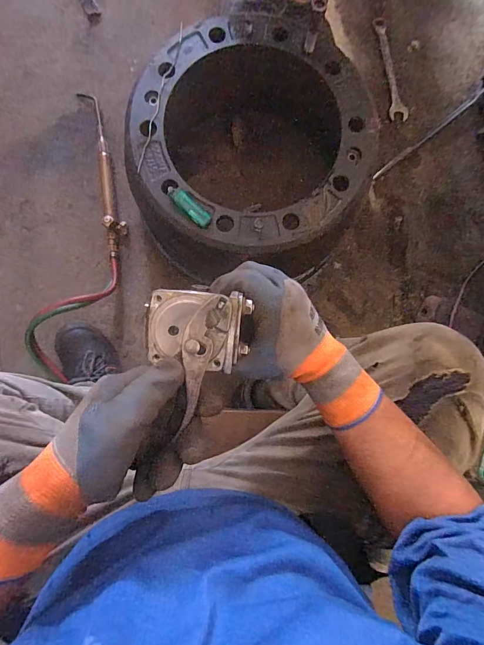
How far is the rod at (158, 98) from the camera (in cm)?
55.7
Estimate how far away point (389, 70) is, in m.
0.837
